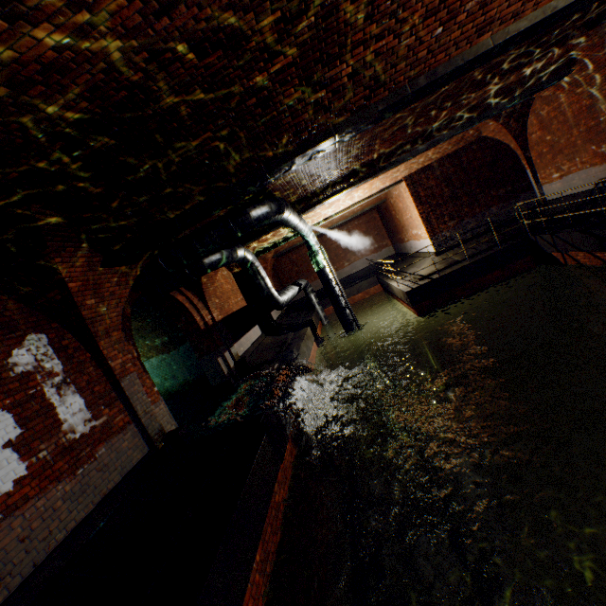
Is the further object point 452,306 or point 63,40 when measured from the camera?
point 452,306

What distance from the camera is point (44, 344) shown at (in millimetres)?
5188

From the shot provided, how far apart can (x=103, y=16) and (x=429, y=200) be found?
14191 millimetres

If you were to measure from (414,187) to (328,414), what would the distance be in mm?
10724

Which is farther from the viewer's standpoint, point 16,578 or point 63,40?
point 16,578

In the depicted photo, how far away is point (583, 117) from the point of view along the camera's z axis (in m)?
10.0

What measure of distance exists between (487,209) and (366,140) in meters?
9.29

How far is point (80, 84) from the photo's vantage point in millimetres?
2492

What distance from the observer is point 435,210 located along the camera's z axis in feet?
46.0

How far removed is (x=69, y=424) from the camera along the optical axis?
196 inches

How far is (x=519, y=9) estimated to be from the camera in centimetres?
413

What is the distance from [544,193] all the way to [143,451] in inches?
680

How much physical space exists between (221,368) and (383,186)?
35.1 feet

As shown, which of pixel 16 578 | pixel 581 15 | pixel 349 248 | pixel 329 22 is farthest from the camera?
pixel 349 248

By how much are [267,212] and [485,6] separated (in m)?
4.88

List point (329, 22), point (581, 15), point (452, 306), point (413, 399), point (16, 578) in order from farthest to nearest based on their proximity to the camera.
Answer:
point (413, 399) → point (452, 306) → point (581, 15) → point (16, 578) → point (329, 22)

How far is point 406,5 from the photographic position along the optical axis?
11.0 feet

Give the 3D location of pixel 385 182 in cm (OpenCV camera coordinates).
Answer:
(374, -545, 1368)

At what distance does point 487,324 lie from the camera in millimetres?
12383

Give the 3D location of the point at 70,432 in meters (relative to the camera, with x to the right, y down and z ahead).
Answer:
(-3.80, 2.11, 4.95)

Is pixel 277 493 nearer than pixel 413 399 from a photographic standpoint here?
Yes

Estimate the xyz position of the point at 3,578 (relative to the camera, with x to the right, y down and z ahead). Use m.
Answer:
(-3.53, 3.24, 3.57)

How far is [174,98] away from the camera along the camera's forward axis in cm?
313
